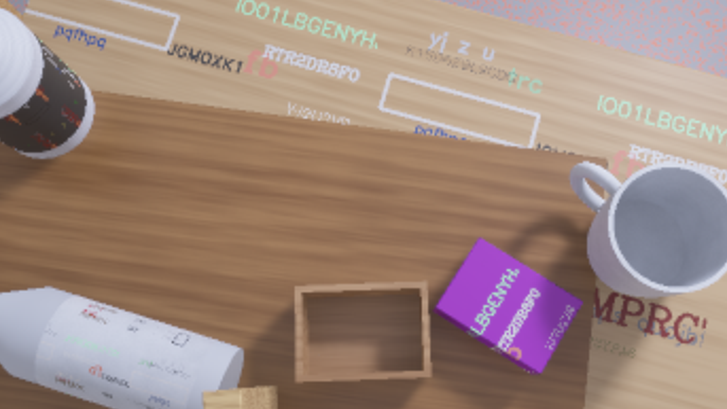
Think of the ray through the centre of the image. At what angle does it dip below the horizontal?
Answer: 78°.
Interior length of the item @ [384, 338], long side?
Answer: 7.6 cm.
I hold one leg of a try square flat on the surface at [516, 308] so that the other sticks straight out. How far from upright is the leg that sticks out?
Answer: 0°.
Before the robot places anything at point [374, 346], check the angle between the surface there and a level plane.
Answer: 0°.
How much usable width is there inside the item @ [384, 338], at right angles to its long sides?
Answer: 5.2 cm.
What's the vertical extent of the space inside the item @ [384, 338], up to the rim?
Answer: 3.7 cm.
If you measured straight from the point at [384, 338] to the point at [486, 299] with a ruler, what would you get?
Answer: 7.6 cm.
